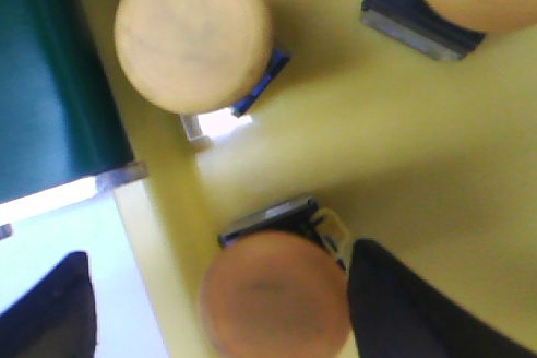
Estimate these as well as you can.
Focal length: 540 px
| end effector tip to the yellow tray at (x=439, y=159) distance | 4.5 in |
